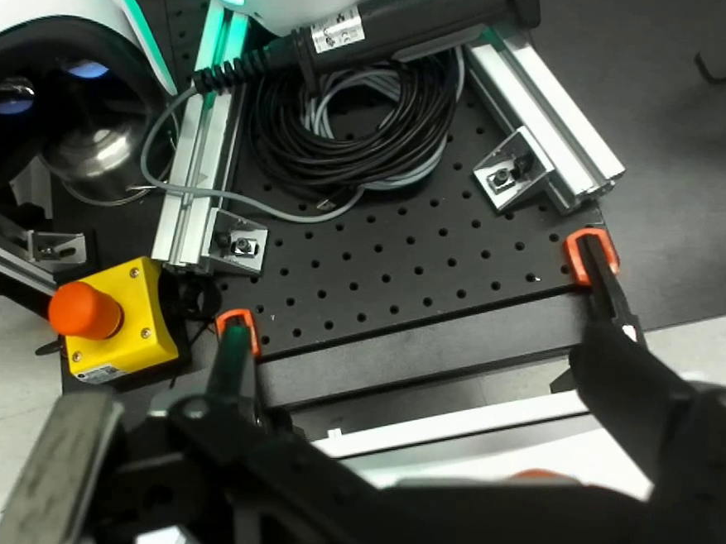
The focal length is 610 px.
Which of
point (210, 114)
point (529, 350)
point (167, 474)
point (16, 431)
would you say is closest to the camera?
point (167, 474)

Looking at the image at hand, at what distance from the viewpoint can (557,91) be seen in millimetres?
458

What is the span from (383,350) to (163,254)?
18.4 cm

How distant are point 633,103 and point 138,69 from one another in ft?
1.25

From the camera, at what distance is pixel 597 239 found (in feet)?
1.48

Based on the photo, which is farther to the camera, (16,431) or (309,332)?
(16,431)

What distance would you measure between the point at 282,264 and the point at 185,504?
37.4cm

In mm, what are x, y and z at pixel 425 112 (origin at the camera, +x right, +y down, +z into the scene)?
(47, -123, 472)

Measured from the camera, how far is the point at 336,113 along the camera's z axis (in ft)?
1.69

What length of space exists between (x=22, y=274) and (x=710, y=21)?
598 millimetres

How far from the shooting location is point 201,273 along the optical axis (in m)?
0.47

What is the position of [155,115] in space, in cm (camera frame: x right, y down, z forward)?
(-15.8, -11.9, 45.1)

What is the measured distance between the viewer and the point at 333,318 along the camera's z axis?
0.47 metres

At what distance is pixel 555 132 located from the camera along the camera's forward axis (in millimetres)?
451

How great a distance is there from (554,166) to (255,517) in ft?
1.29

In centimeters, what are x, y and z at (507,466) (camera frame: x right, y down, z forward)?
(7.8, 10.5, 33.5)

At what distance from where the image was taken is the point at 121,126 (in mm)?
499

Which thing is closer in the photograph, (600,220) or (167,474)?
(167,474)

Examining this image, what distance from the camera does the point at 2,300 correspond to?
1.31 metres

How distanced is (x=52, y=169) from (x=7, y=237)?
0.239ft

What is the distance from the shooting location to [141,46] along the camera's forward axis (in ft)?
1.39

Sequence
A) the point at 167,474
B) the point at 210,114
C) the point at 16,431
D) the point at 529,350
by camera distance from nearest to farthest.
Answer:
the point at 167,474 < the point at 529,350 < the point at 210,114 < the point at 16,431

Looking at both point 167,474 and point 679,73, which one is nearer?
point 167,474
